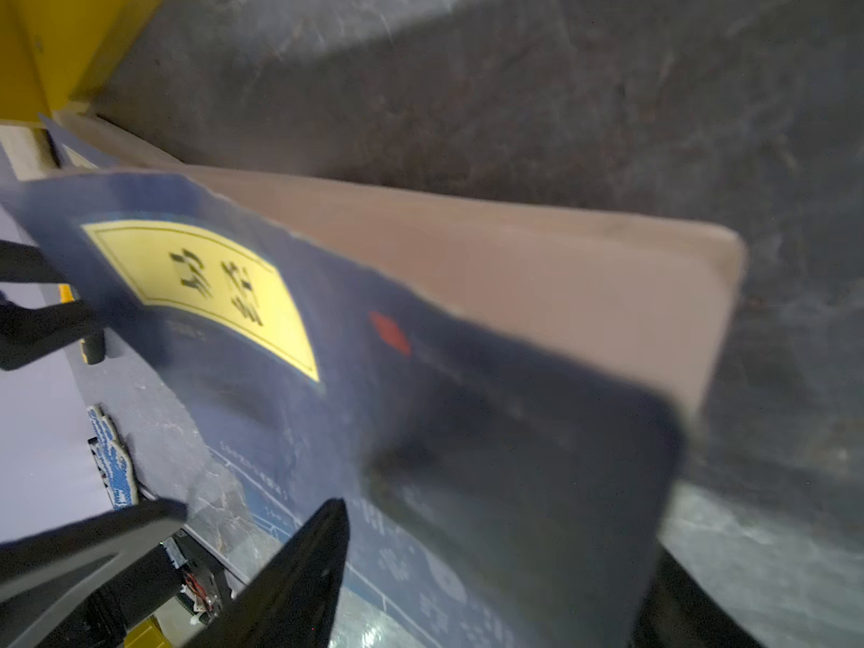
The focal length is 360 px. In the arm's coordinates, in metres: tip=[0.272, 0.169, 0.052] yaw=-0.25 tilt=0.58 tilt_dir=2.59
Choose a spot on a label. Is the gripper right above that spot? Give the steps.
Label: pixel (190, 271)
Where the gripper would land: (526, 436)
Offset right in the picture ≈ -0.082 m
Offset up in the picture ≈ 0.057 m
Picture right, in the arm's axes = (cos(yaw), sin(yaw)) = (cos(-0.25), sin(-0.25)) = (0.969, -0.247)
Picture up, in the arm's axes = (-sin(yaw), cos(yaw)) = (0.247, 0.969)
Move = offset right × picture right + offset up × picture up = -0.082 × (0.969, -0.247) + 0.057 × (0.247, 0.969) = (-0.065, 0.075) m
Goal = tip + move = (0.272, 0.169) + (-0.065, 0.075) = (0.207, 0.244) m
Length of the move = √((-0.065)² + 0.075²) = 0.099 m
Lined up (within 0.02 m)? 0.099 ≥ 0.02, so no
